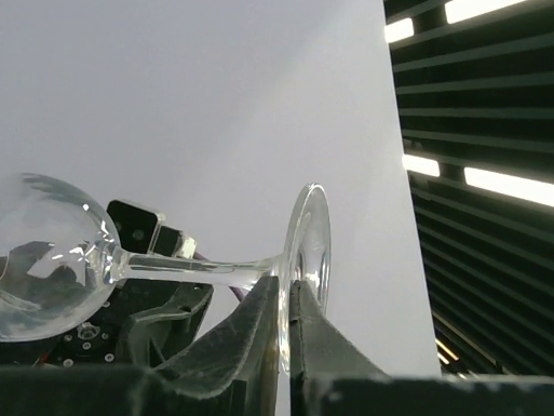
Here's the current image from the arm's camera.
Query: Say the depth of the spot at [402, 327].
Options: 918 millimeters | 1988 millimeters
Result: 918 millimeters
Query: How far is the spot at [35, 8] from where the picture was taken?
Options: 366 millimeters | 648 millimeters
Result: 648 millimeters
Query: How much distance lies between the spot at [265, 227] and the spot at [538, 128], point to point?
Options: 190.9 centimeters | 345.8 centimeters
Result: 190.9 centimeters
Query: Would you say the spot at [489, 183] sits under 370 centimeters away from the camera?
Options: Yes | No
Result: Yes
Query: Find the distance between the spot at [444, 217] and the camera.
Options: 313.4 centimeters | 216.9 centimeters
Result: 313.4 centimeters
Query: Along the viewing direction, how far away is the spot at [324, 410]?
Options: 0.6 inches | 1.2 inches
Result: 1.2 inches
